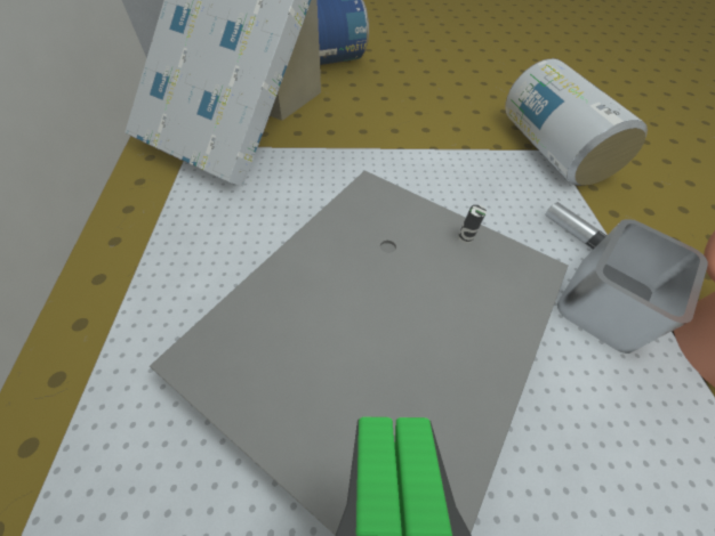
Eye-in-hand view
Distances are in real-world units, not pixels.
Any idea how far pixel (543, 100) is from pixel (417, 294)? 24.0 cm.
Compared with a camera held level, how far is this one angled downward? 54°.
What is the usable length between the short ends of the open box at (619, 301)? 6.2 cm.
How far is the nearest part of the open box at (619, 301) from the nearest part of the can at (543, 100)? 7.8 cm.
